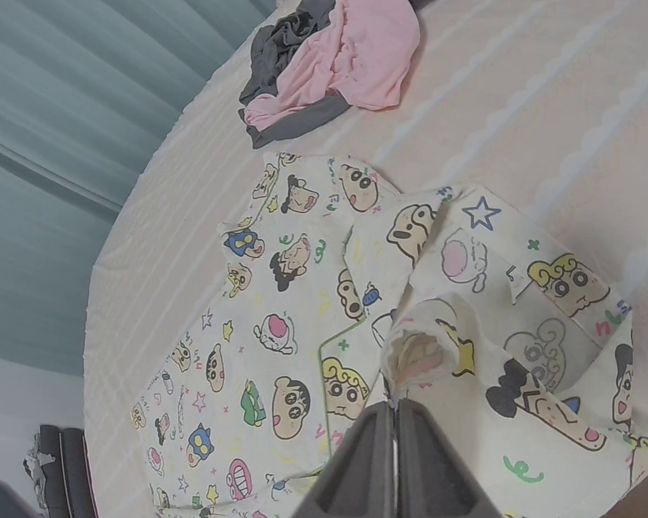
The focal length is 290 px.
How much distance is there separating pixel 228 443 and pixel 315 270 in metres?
0.215

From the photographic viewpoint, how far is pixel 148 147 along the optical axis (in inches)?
52.21

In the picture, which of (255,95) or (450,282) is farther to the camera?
(255,95)

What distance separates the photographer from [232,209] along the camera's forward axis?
428 mm

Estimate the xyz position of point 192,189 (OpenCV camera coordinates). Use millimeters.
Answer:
(-279, -142, 588)

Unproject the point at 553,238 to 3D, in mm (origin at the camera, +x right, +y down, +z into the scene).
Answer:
(142, -13, 144)

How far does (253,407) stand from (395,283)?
19.5 cm

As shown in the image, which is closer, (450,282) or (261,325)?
(450,282)

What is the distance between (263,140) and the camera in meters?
0.435

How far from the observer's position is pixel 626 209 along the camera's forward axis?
117 millimetres

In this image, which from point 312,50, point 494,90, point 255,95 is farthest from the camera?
point 255,95

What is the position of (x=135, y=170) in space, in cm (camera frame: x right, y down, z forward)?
(-98.6, -43.8, 136.0)

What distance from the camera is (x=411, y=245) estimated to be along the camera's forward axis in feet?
0.621

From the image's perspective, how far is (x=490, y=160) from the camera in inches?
7.59

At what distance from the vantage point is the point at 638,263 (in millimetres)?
106

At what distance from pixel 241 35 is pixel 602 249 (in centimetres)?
160.9

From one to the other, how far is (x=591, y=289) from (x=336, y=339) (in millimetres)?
177

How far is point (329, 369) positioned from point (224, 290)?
0.194 metres

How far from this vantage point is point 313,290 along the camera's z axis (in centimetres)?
25.9

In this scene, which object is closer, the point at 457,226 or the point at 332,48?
the point at 457,226

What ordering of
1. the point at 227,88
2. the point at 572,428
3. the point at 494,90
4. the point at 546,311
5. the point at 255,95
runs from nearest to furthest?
the point at 572,428
the point at 546,311
the point at 494,90
the point at 255,95
the point at 227,88

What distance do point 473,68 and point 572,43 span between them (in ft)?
0.344

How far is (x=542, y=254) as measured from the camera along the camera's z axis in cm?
14.6
